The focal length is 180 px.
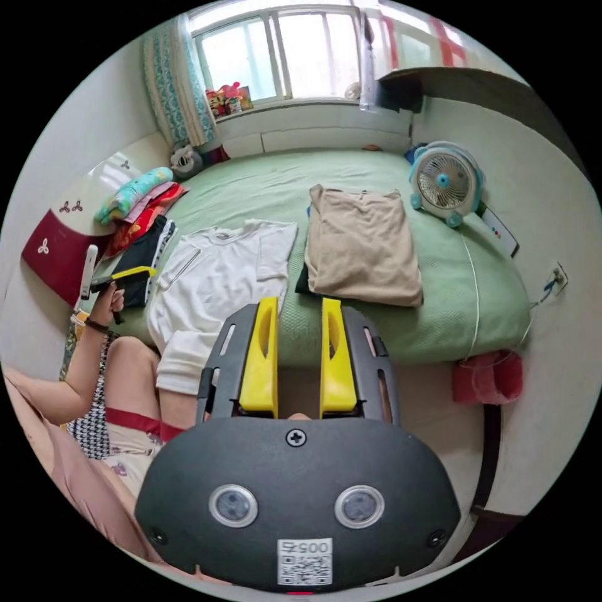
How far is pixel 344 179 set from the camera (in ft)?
2.376

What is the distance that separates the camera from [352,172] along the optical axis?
30.64 inches

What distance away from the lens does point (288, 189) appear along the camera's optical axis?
0.693m

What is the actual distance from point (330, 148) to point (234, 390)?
1.725 meters

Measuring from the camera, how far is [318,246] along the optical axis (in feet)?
1.182

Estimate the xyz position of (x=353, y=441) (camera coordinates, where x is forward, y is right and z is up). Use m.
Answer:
(0.043, 0.016, -0.042)

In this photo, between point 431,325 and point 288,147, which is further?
point 288,147

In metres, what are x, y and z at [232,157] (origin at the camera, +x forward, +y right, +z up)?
(1.225, -0.665, 1.389)

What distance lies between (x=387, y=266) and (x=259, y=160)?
4.556 ft

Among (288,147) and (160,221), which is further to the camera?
(288,147)

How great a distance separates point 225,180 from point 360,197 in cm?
96.2

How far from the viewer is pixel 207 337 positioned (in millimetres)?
358

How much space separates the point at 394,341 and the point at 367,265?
17.7cm

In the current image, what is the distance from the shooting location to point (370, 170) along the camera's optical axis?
2.602 feet

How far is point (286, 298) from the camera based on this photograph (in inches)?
15.87

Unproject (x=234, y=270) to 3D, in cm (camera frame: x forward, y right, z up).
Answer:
(46.9, -19.5, 9.8)

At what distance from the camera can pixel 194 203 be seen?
78.5 centimetres

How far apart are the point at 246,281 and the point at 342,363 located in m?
0.416

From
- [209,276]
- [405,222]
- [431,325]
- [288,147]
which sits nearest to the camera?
[431,325]

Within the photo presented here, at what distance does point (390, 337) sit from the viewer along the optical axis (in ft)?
1.162

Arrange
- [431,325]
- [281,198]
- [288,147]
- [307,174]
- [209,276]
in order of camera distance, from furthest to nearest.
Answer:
[288,147] > [307,174] > [281,198] > [209,276] > [431,325]

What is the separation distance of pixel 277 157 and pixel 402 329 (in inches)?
58.25

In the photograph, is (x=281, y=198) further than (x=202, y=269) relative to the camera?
Yes
